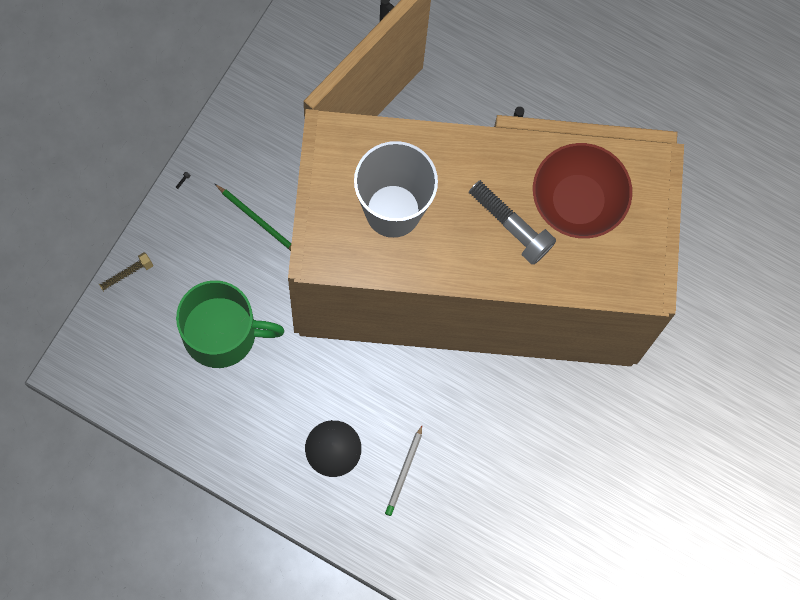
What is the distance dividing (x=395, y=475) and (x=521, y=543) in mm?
169

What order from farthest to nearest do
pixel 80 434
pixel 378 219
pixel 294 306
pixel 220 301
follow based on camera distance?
pixel 80 434, pixel 220 301, pixel 294 306, pixel 378 219

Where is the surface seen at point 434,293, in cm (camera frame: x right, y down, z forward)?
(3.7, -0.7, 194.3)

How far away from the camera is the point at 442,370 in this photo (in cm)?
218.8

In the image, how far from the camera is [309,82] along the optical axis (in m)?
2.273

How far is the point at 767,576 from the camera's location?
7.022 ft

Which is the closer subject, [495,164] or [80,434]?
[495,164]

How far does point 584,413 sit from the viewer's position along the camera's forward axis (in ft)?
7.156

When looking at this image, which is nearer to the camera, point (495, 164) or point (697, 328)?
point (495, 164)

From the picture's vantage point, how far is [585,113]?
7.463 ft

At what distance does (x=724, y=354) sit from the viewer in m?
2.204

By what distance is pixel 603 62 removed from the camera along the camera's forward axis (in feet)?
7.520

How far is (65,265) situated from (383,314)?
3.993 ft

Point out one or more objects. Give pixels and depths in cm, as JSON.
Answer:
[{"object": "bowl", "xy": [582, 190], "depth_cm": 197.2}, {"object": "bolt", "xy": [128, 271], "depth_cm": 219.3}]

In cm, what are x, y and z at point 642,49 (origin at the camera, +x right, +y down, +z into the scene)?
(30.8, -31.8, 229.8)

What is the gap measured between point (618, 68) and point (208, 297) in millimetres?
594

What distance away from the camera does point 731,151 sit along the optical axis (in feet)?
7.442

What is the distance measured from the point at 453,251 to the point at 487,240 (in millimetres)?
39
